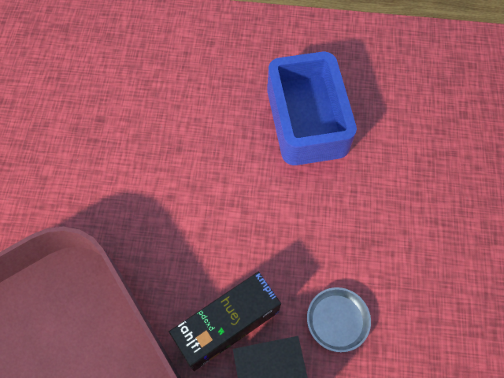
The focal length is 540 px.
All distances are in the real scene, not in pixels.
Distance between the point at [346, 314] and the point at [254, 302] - 8.5cm
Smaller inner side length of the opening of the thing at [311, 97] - 4.9cm
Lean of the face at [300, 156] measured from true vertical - 0 deg
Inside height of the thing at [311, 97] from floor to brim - 2.9cm
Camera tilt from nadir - 24 deg
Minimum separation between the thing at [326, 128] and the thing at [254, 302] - 11.9cm
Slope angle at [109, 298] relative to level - 0 deg
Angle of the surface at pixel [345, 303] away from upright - 90 deg
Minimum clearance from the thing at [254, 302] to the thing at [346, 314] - 2.3cm
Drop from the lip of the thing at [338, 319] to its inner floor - 0.7cm
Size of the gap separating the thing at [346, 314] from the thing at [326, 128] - 12.3cm
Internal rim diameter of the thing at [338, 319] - 5.0cm
